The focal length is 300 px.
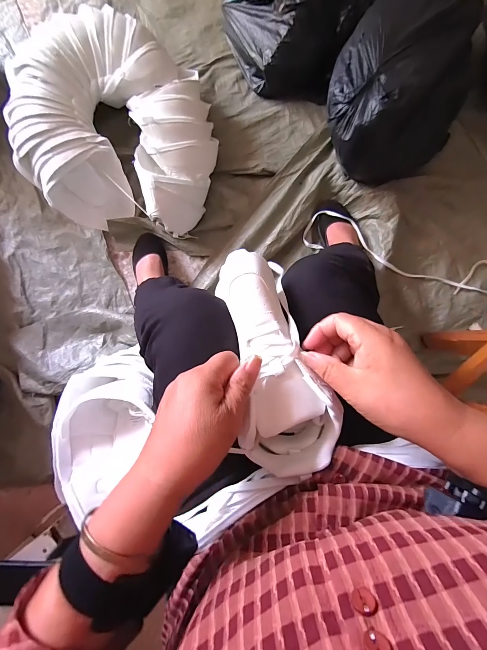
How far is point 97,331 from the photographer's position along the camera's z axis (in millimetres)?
806

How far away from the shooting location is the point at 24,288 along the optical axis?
0.825 meters

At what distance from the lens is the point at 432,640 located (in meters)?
0.146

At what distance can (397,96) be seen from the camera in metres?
0.562

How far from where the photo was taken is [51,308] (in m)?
0.819

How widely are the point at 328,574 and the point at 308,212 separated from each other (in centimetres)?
75.5

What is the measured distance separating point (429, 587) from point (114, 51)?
1018 mm

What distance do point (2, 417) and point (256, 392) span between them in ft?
2.734

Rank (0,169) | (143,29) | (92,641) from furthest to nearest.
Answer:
1. (0,169)
2. (143,29)
3. (92,641)

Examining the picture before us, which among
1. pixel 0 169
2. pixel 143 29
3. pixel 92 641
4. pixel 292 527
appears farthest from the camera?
pixel 0 169

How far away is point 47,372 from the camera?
0.772m

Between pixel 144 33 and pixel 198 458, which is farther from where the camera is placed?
pixel 144 33

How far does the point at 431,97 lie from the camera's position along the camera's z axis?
0.654 meters

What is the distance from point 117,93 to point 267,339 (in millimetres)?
794

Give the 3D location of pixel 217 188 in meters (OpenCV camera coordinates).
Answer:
(-0.070, -0.368, 0.805)

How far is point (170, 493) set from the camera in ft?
0.712

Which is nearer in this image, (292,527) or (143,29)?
(292,527)

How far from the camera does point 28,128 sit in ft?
2.275

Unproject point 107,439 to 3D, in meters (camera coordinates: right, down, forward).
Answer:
(-0.228, 0.191, 0.503)

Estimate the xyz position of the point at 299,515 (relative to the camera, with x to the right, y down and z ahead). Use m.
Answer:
(0.048, 0.164, 0.260)

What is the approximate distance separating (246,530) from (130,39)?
0.989 m

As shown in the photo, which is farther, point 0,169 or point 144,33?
point 0,169

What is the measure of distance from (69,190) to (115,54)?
329 millimetres
